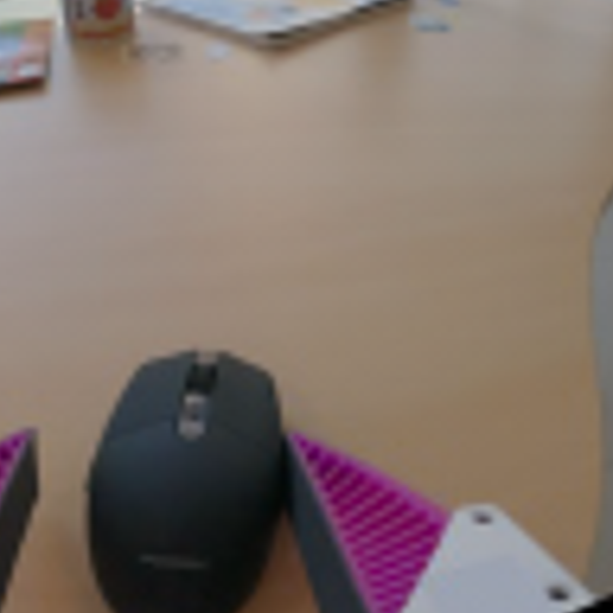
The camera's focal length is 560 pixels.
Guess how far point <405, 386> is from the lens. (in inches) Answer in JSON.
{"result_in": 9.6}

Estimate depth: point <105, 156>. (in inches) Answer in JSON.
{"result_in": 13.4}

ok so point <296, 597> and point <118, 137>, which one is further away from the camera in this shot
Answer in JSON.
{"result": "point <118, 137>"}

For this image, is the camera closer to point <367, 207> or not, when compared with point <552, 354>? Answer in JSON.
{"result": false}

